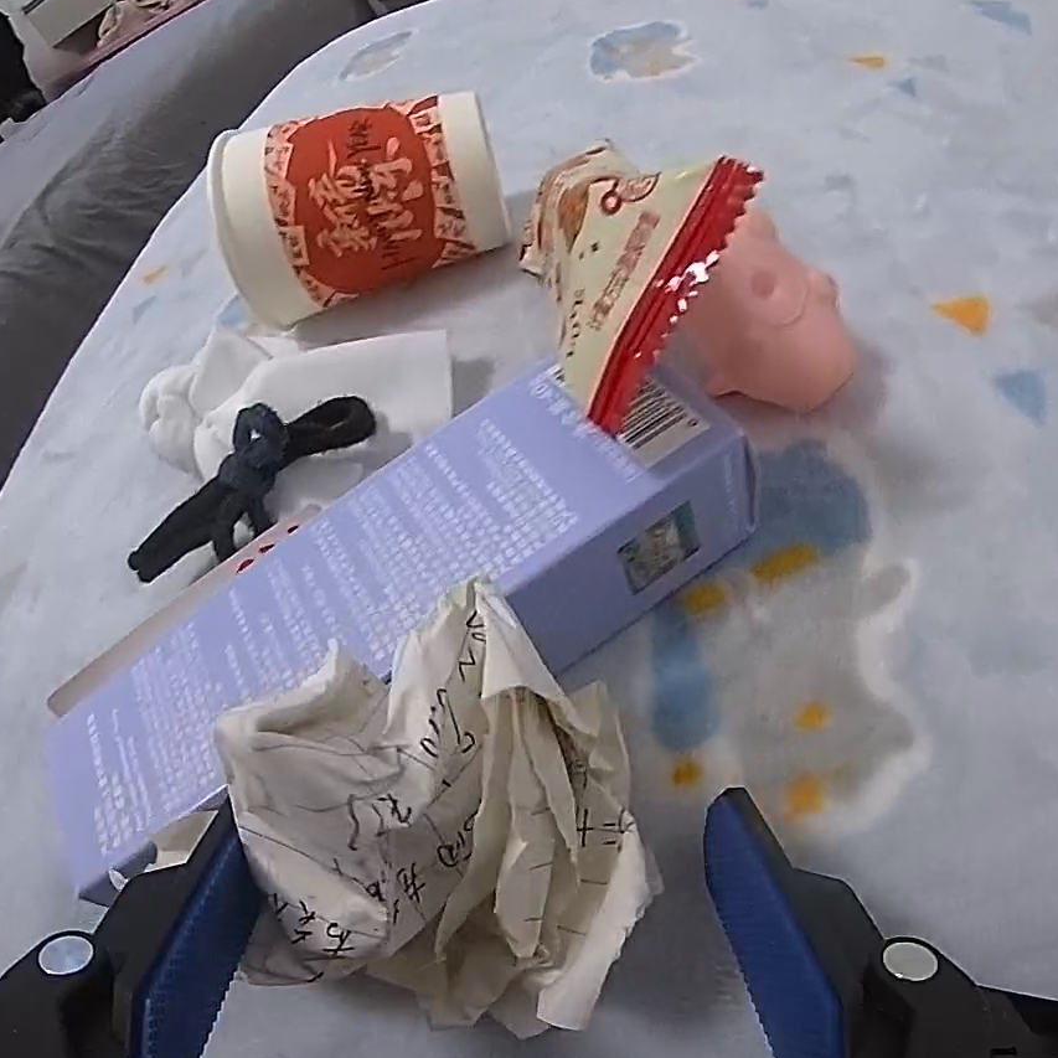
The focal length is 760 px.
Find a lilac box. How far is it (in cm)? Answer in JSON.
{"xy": [388, 577], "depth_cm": 13.3}
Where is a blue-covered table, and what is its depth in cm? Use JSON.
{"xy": [1046, 552], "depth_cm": 12.2}
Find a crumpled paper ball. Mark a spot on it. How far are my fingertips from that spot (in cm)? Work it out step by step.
Where the fingertips would meet: pixel (498, 839), depth ≈ 12.9 cm
Crumpled paper ball: pixel (450, 837), depth ≈ 10.8 cm
Forward = object depth - fingertip depth = 10.8 - 12.9 = -2.1 cm
Right of the fingertips ≈ -0.7 cm
Down from the fingertips ≈ -0.6 cm
Straight-line distance = √(forward² + right² + down²) = √((-2.1)² + (-0.7)² + (-0.6)²) = 2.3 cm
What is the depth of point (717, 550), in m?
0.142
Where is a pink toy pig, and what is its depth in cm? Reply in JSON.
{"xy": [773, 329], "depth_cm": 14.1}
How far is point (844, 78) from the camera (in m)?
0.219
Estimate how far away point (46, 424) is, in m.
0.288
